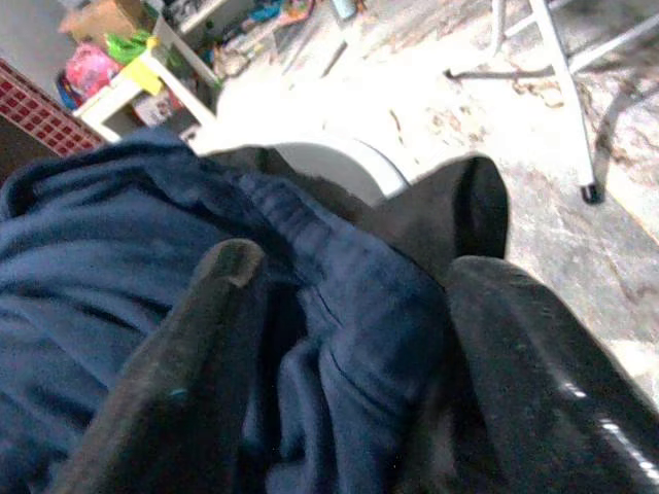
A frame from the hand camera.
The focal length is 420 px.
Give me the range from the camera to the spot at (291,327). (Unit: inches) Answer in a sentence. From the viewpoint of this photo, the spot at (291,327) is 7.1 inches away.
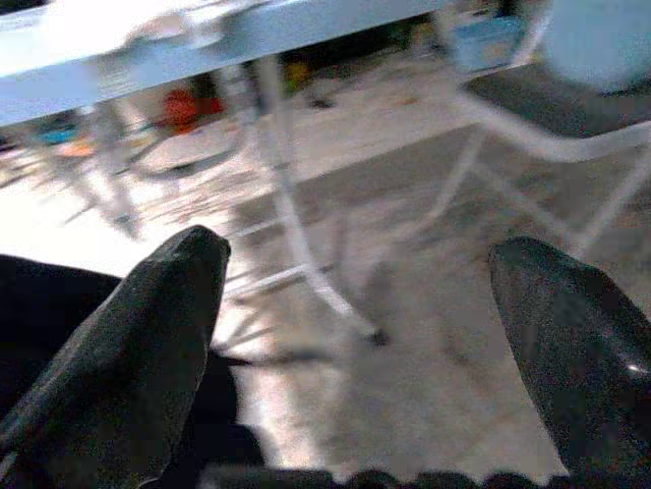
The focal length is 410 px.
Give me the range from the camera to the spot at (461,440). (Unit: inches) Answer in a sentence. From the viewpoint of this photo, the spot at (461,440) is 30.5 inches away.
